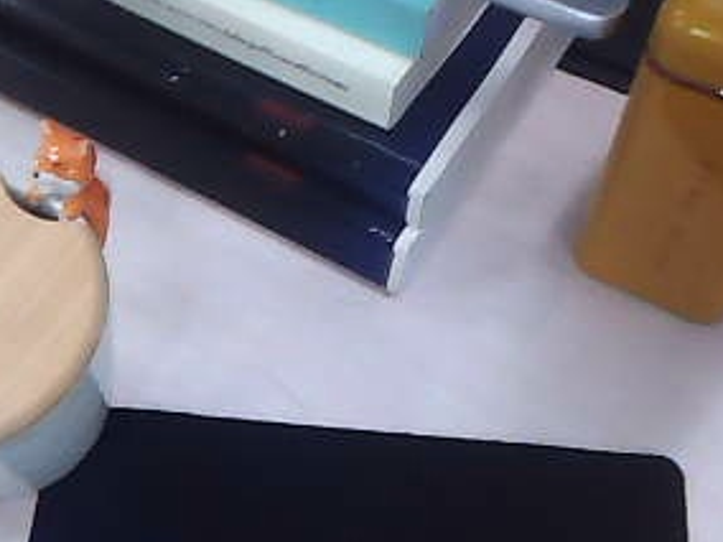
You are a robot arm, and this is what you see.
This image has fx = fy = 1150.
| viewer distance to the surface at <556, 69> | 51.3cm |
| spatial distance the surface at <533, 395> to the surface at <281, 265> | 10.8cm |
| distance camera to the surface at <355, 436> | 42.1cm |
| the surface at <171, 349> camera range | 43.7cm |
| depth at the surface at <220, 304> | 44.9cm |
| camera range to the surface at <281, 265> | 45.9cm |
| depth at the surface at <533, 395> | 43.3cm |
